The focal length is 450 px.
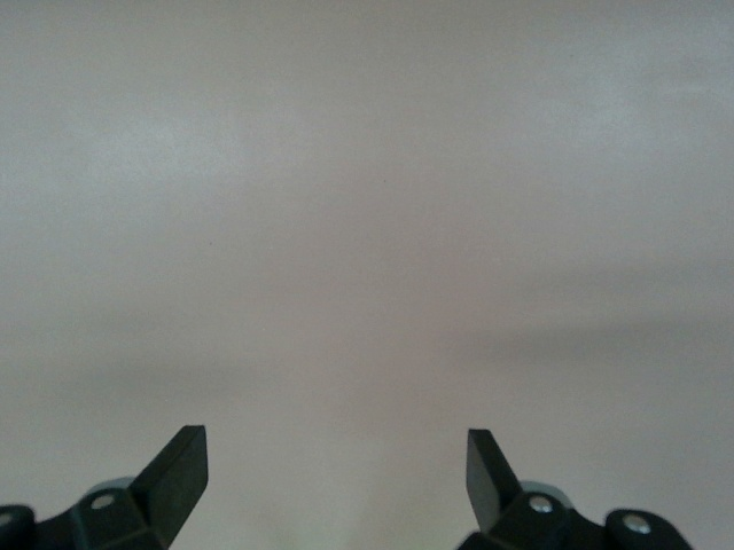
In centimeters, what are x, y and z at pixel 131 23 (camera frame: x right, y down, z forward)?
(-27.1, -28.8, 49.8)

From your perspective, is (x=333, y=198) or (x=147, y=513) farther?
(x=333, y=198)

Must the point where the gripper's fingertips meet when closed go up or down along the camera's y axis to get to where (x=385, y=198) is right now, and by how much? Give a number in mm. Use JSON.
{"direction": "up", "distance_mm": 152}

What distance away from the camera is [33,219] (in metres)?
0.550

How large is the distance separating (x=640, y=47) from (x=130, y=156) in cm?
59.4

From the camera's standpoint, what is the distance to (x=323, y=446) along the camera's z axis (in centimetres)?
59.4

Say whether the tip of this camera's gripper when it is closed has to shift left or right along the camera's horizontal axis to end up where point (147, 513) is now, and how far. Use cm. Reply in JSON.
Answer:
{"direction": "left", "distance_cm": 4.6}

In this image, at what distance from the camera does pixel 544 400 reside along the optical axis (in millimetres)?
565

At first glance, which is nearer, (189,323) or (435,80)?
(435,80)

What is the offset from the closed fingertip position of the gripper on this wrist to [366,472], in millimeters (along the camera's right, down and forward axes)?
(6, 206, 435)

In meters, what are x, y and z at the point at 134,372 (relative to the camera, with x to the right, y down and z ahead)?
(-0.313, 0.128, 0.586)

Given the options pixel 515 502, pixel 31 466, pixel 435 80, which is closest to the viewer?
pixel 515 502

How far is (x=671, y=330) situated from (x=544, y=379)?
16.3 centimetres

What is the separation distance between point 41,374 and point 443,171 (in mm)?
591

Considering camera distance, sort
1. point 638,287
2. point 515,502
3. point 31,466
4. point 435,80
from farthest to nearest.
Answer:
1. point 31,466
2. point 638,287
3. point 435,80
4. point 515,502

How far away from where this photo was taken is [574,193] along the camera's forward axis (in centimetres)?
51.2

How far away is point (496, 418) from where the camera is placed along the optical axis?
0.574 metres

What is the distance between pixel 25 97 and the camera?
0.521 meters

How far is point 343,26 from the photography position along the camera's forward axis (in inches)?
19.23

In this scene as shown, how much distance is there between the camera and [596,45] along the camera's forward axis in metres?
0.480

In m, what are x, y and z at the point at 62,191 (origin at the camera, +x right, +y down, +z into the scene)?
(-0.379, -0.105, 0.541)

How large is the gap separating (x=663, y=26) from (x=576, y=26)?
0.092 metres

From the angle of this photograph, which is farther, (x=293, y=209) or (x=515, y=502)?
(x=293, y=209)

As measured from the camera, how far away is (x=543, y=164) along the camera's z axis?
507mm

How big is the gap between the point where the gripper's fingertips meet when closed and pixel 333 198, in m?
0.396

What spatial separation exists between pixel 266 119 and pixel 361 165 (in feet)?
0.401

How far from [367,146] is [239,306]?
25.4cm
